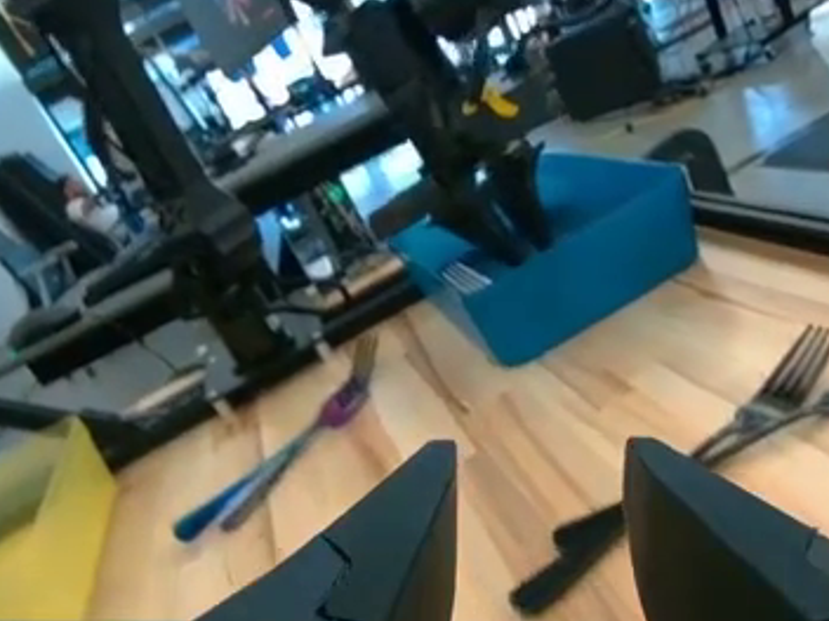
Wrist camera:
Distance from the claw tips to the fork near (585, 535) is estimated at 25.5 centimetres.
